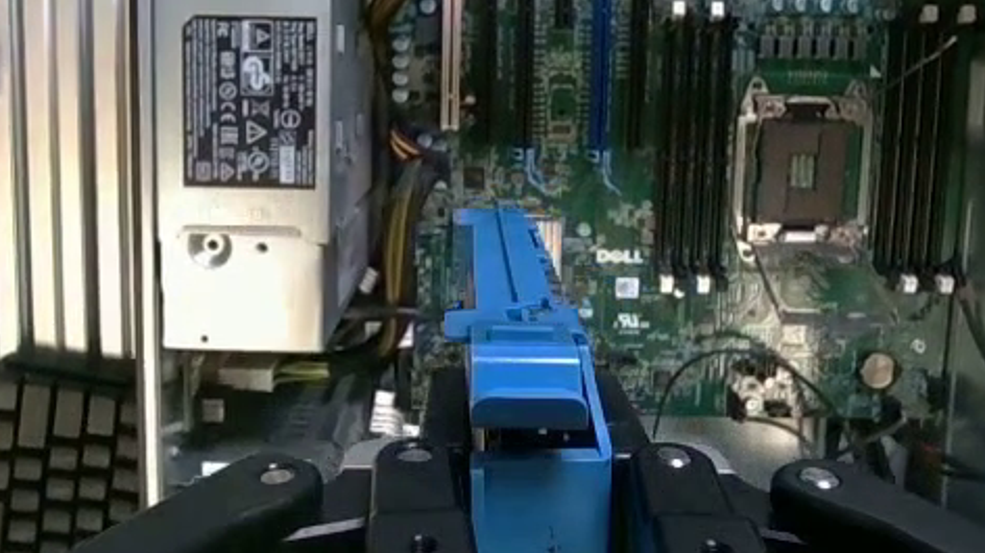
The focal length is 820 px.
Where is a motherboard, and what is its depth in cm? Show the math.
Position in the image: (708, 80)
Edges: (412, 131), (961, 141)
Span in pixels = √((961 − 412)² + (141 − 131)²) = 549 px
Physical span ≈ 30.8 cm
Depth = focal length × physical span ÷ span in pixels = 820 × 30.8 ÷ 549 = 46.0 cm
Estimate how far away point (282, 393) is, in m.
0.39
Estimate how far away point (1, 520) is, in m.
0.47
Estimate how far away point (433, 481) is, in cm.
10.1
